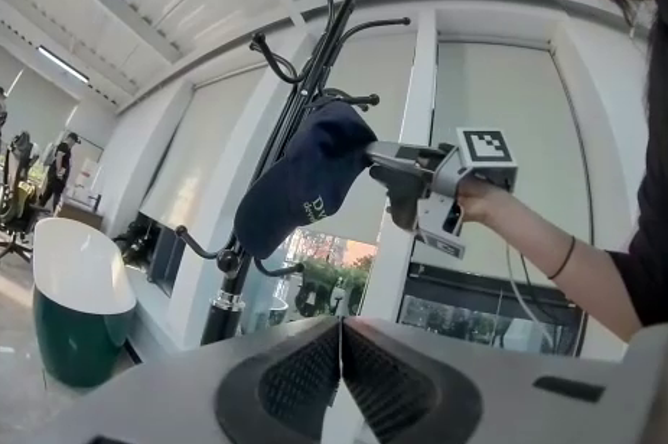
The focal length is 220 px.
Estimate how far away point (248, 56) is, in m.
1.769
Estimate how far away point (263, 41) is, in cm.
29.4
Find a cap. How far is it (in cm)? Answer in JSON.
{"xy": [303, 180], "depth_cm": 27.5}
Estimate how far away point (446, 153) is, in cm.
25.0
